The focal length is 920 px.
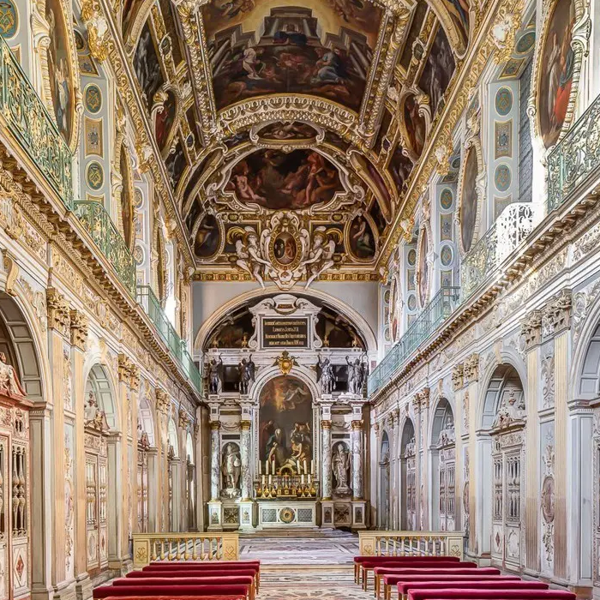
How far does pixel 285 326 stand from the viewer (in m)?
35.8

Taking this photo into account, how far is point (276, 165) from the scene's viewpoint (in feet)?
107

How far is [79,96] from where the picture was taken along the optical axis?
14772 millimetres

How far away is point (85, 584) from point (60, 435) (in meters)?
2.64

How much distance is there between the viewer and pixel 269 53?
80.5 feet

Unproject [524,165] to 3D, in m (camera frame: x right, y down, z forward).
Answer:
(4.20, -2.51, 17.29)

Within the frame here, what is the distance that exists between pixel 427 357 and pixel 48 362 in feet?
42.3

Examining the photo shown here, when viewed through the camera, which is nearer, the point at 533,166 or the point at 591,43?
the point at 591,43

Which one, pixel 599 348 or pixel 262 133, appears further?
pixel 262 133

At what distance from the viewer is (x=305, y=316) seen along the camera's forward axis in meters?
35.8

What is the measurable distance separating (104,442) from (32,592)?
5396mm

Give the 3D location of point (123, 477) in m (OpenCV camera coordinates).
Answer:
(-3.46, 3.46, 18.05)

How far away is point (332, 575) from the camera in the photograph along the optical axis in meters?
18.5

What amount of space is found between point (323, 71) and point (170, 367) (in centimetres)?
923

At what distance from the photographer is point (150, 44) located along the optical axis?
1961cm

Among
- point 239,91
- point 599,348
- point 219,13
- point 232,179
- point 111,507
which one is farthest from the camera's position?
point 232,179

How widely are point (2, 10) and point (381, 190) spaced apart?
762 inches

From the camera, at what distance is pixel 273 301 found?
35.5 m

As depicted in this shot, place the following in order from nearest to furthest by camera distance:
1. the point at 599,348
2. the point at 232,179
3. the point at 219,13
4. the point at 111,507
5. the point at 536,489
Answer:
the point at 599,348 < the point at 536,489 < the point at 111,507 < the point at 219,13 < the point at 232,179

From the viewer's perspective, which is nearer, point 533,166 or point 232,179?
point 533,166

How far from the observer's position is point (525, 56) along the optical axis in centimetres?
1644

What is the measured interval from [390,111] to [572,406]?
13584 millimetres

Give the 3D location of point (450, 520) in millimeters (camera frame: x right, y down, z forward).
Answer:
(3564, 5229, 21892)
